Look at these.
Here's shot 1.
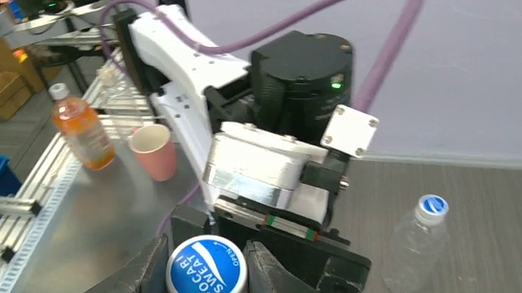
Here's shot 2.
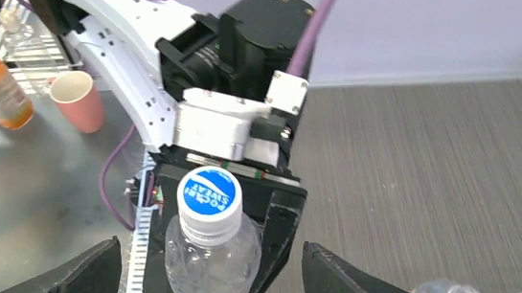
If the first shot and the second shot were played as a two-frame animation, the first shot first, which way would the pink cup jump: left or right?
left
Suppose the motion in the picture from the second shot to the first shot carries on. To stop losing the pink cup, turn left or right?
right
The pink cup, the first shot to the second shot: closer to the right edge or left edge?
left edge
